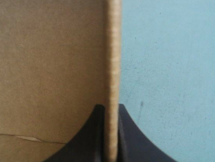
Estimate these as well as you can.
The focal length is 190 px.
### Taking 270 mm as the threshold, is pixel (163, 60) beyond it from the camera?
Yes.

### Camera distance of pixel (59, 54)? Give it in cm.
Around 15.8 cm.

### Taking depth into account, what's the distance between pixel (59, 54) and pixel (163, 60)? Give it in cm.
Around 30.2 cm.

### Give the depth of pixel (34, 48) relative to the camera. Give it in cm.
Around 15.9 cm.

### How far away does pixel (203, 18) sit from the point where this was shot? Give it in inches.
Around 17.0 in.

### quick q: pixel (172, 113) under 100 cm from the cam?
Yes.

